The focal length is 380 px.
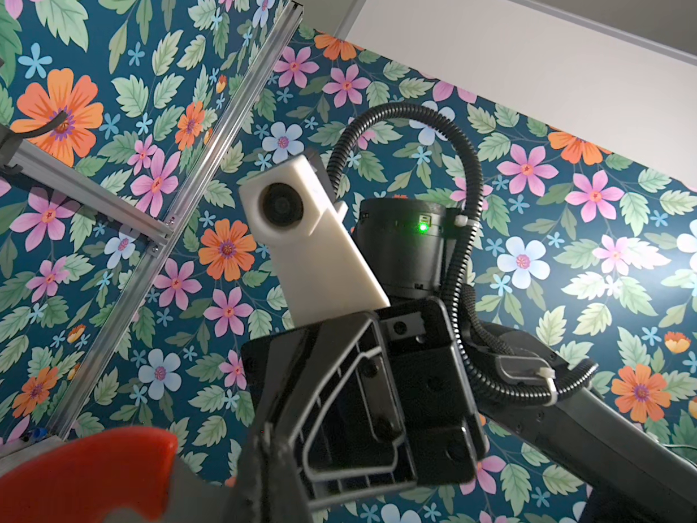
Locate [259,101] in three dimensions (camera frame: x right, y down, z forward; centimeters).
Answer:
(-19.7, -32.3, 78.3)

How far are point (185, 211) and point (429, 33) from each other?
0.652m

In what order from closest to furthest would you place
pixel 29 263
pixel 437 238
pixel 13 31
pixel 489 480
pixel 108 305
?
1. pixel 437 238
2. pixel 13 31
3. pixel 29 263
4. pixel 108 305
5. pixel 489 480

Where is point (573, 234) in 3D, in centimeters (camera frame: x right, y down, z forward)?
(39.6, -4.8, 79.4)

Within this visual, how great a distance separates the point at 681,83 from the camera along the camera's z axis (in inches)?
34.87

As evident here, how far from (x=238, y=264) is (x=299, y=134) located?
285 millimetres

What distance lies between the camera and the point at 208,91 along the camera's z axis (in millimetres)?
642

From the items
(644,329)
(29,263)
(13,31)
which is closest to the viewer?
(13,31)

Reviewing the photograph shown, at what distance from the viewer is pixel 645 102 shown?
34.51 inches

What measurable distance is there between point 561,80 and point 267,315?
754 millimetres

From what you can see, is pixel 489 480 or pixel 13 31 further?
pixel 489 480

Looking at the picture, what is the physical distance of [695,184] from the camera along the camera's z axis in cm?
85.3

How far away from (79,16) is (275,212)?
362mm

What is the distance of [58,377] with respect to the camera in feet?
1.940

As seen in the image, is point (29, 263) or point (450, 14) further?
point (450, 14)

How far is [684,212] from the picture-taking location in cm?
81.5

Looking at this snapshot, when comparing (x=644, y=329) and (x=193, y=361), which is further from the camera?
(x=644, y=329)

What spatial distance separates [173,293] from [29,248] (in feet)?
1.030

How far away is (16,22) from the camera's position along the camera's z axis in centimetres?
28.1

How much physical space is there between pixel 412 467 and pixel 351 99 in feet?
2.448

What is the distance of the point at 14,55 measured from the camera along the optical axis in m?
0.292

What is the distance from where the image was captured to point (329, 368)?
0.143m

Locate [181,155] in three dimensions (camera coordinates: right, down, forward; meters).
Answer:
(-0.312, -0.182, 0.647)
